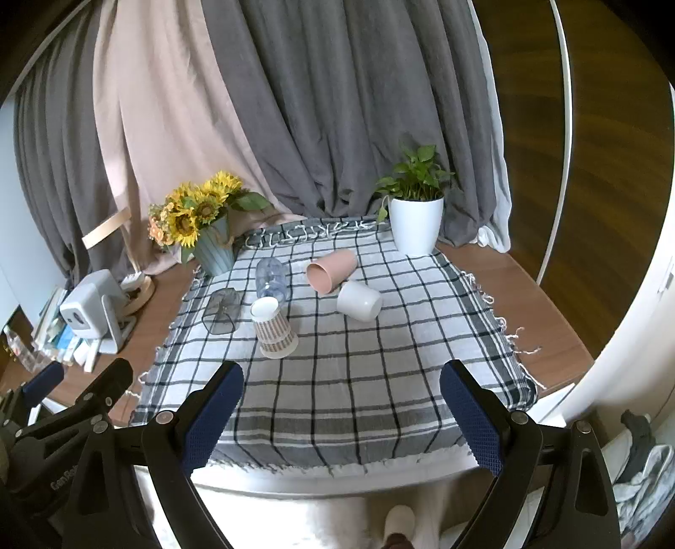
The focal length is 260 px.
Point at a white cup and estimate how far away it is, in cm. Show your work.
Pixel: (359, 301)
Edges: (352, 318), (366, 285)
Apparent size = √((366 - 352)² + (318 - 285)²) = 36 px
Actual size ≈ 6.3 cm
Distance from the camera = focal length · actual size / apparent size = 260 · 6.3 / 36 = 45.5 cm
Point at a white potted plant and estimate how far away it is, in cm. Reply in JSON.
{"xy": [416, 229], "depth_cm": 58.2}
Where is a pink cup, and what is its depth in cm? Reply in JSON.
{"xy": [331, 269], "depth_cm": 53.1}
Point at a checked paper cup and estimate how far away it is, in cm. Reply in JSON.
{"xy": [273, 327], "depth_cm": 40.3}
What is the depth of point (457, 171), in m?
0.560
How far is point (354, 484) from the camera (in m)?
0.453
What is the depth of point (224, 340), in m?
0.480
